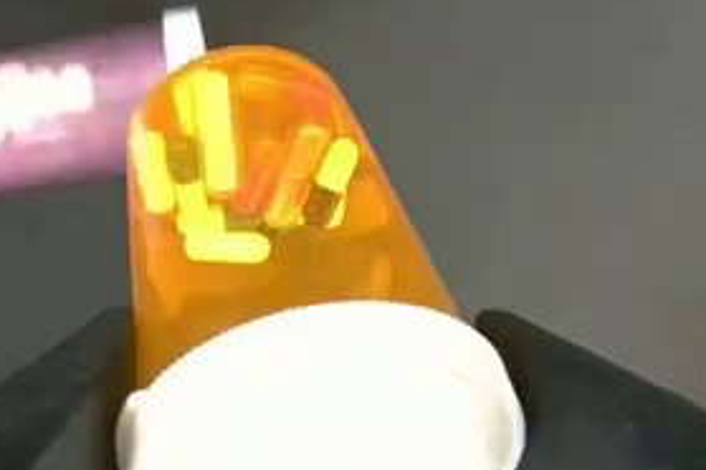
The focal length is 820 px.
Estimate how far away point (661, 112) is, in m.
0.20
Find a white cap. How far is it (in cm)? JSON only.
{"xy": [320, 443], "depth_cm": 8.5}
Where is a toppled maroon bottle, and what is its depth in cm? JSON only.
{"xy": [1, 122], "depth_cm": 15.6}
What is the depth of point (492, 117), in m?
0.19
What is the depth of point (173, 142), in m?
0.12
